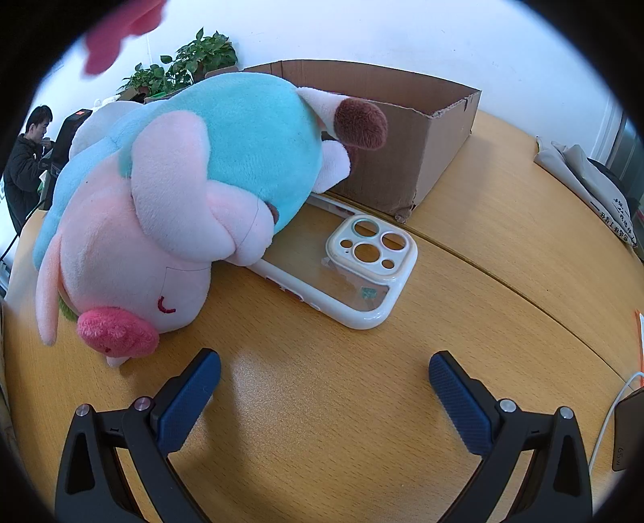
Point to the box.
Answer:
[410, 133]

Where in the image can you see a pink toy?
(117,36)

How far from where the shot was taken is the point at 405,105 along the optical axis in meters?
0.342

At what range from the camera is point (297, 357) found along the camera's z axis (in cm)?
11.8

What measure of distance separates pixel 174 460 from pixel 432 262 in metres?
0.192

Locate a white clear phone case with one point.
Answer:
(354, 274)

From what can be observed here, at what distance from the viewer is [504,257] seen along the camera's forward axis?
0.158 meters

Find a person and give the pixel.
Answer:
(24, 160)

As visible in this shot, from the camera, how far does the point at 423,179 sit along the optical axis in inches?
6.25

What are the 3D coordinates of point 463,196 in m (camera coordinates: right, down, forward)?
(0.136, -0.080, 0.204)

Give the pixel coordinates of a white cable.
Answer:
(605, 422)

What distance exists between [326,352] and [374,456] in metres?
0.057

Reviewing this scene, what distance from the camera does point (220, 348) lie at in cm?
12.0

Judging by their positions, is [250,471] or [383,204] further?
[383,204]

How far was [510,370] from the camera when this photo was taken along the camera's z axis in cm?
10.7

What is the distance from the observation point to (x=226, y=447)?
0.089 meters

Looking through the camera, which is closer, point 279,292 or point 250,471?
point 250,471

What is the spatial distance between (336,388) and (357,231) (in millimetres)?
100

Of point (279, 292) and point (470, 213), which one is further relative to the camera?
point (470, 213)

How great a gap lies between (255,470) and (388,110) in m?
0.198

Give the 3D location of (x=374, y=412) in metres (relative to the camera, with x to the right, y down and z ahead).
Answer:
(0.024, 0.062, 0.101)

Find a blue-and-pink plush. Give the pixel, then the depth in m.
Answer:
(193, 193), 0.061 m

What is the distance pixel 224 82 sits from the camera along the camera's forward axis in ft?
0.218
